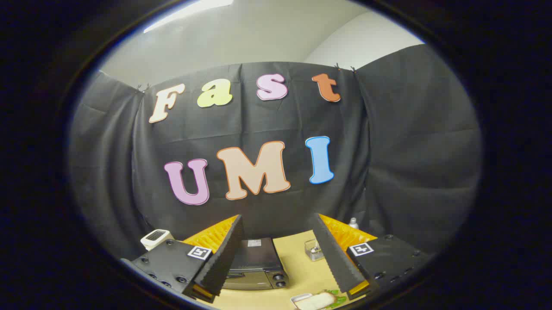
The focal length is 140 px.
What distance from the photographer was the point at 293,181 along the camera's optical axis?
0.79 metres

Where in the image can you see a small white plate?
[298, 298]

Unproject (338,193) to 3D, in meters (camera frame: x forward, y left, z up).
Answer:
(0.831, -0.381, -0.242)

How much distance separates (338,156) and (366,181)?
35.1 cm

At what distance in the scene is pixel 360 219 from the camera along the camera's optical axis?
2.947ft

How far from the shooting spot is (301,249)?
1.937ft

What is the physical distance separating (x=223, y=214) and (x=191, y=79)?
108.4 centimetres

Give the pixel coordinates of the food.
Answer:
(317, 300)

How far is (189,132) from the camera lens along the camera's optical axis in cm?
69.3

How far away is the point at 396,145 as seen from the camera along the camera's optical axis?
0.68 m

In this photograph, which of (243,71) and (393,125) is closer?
(393,125)

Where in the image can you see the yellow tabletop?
[297,267]

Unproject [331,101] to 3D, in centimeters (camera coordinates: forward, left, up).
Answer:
(89.7, -38.2, 49.3)

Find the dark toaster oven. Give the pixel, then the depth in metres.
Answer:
(256, 265), 0.306 metres

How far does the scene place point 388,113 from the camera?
2.338 feet

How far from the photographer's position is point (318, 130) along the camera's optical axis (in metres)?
0.84

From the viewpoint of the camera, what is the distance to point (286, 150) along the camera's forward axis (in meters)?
0.79

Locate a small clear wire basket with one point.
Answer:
(315, 250)

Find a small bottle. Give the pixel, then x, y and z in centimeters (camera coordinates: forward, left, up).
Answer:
[353,223], at (50.9, -33.2, -32.0)

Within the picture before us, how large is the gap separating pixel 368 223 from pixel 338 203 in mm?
401

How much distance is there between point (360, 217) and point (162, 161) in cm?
146.9
